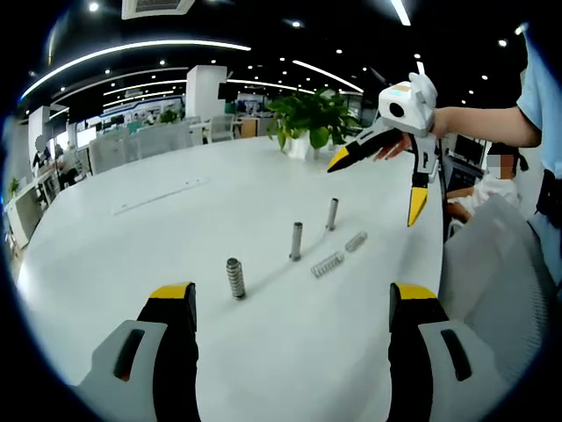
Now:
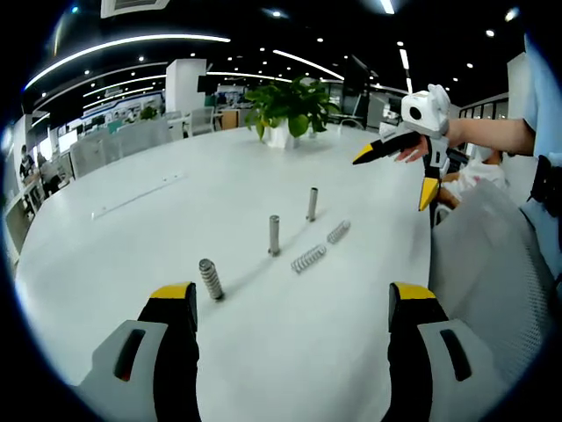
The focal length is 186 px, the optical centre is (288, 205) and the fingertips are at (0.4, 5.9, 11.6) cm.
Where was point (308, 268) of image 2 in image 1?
[326, 273]
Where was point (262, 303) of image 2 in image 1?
[280, 304]
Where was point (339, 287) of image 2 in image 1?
[354, 292]
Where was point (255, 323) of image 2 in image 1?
[272, 321]
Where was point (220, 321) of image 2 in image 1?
[237, 319]
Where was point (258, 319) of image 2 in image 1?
[276, 318]
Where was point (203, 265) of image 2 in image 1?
[230, 264]
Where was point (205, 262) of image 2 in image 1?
[233, 261]
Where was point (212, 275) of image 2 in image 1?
[237, 274]
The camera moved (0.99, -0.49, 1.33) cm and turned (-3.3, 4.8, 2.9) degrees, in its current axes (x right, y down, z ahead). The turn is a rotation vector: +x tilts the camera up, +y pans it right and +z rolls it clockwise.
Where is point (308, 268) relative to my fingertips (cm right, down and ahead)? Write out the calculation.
Match in image 1: (326, 273)
Lens distortion: small
Corrected for the turn = (326, 273) rotated by (3.3, -4.8, -2.9) degrees = (312, 259)
Disparity in y = 259 - 268 = -9 px, too small to triangulate
Depth by eye ≈ 22.7 cm
Right of the camera ≈ 2.6 cm
Down from the camera ≈ 8.0 cm
From the fingertips = (right, down, depth) - fingertips = (2.6, 8.0, 22.7) - (0.4, 5.9, 11.6) = (2.2, 2.1, 11.1) cm
Between the fingers? no
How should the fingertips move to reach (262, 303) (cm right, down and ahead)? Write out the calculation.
Match in image 1: (280, 304)
Lens distortion: significant, but it mostly cancels in the depth
Corrected for the turn = (280, 304) rotated by (3.3, -4.8, -2.9) degrees = (269, 292)
Disparity in y = 292 - 303 = -11 px
Pixels from centre = 292 - 205 = 87 px
Depth = (focal length · move down - pixels from centre · move ahead) / disparity = (186 · (-0.49) - 87 · 1.33) / (-11) = (-91.14 - 115.71) / (-11) = -206.85 / (-11) = 18.8 cm
Right of the camera ≈ -3.0 cm
Down from the camera ≈ 11.1 cm
From the fingertips = (right, down, depth) - fingertips = (-3.0, 11.1, 18.8) - (0.4, 5.9, 11.6) = (-3.4, 5.2, 7.2) cm
Between the fingers? no
